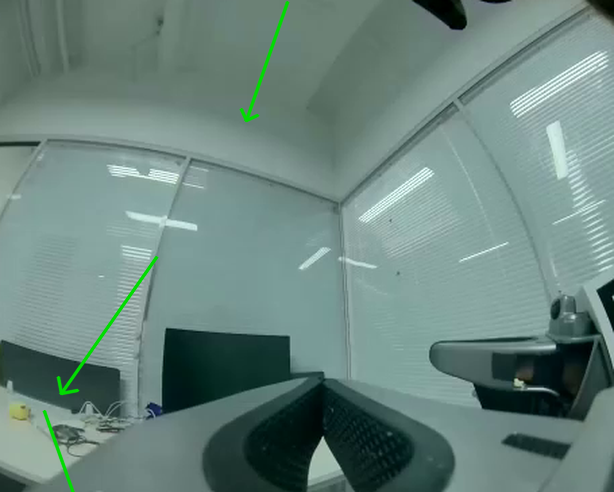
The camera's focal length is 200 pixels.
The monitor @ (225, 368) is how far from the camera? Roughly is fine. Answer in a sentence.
The image puts the monitor @ (225, 368) at a depth of 0.8 metres.
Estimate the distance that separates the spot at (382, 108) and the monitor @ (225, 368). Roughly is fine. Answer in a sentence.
As the crow flies, the spot at (382, 108) to the monitor @ (225, 368) is 2.1 metres.
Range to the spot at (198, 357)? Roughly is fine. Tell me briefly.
The depth of the spot at (198, 357) is 0.7 metres.
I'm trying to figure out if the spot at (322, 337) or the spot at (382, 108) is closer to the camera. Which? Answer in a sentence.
The spot at (322, 337) and the spot at (382, 108) differ in depth, and the closer of them is the spot at (322, 337).
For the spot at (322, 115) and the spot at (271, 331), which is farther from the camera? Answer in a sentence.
Given the spot at (322, 115) and the spot at (271, 331), the farther one from the lens is the spot at (322, 115).
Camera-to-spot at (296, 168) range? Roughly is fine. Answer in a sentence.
Looking through the camera, the spot at (296, 168) is about 1.7 metres away.
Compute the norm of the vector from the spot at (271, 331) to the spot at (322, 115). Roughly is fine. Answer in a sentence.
The spot at (271, 331) and the spot at (322, 115) are 2.4 metres apart.
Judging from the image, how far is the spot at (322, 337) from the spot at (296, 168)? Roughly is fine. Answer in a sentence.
Going straight from the spot at (322, 337) to the spot at (296, 168) covers 1.3 metres.
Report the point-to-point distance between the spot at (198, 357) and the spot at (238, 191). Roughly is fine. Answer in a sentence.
Measured point to point, the spot at (198, 357) and the spot at (238, 191) are 1.1 metres apart.
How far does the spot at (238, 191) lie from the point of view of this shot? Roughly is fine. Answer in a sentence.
The distance from the camera to the spot at (238, 191) is 1.4 metres.
